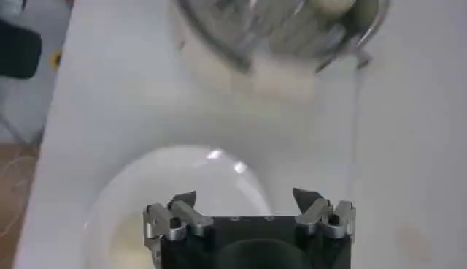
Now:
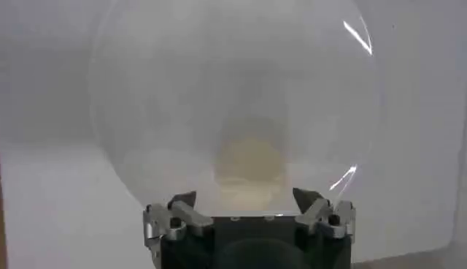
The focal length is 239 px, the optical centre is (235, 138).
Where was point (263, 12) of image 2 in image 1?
[196, 185]
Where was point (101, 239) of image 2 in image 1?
out of view
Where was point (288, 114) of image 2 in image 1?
hidden
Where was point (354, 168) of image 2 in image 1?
out of view
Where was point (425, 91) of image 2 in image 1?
hidden
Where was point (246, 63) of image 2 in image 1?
hidden
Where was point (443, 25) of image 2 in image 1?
[319, 190]
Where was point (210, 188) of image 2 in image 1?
out of view
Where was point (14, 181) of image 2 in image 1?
out of view
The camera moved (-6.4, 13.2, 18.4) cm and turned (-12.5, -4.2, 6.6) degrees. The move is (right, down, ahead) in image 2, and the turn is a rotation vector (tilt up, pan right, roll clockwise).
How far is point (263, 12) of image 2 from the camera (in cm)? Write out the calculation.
Match in image 1: (196, 185)
Lens distortion: small
Corrected for the turn = (196, 185) rotated by (12.5, 4.2, -6.6) degrees = (217, 135)
Shift in y = 135 - 12 = 123 px
Pixels from centre = 135 - 138 = -3 px
Depth = (focal length · move down - pixels from centre · move ahead) / shift = (239 · 13.2 - (-3) · 18.4) / 123 = (3154.8 - (-55.2)) / 123 = 3210 / 123 = 26.1 cm
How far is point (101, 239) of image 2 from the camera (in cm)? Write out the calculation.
Match in image 1: out of view, so can't triangulate
Depth by eye ≈ 24.4 cm
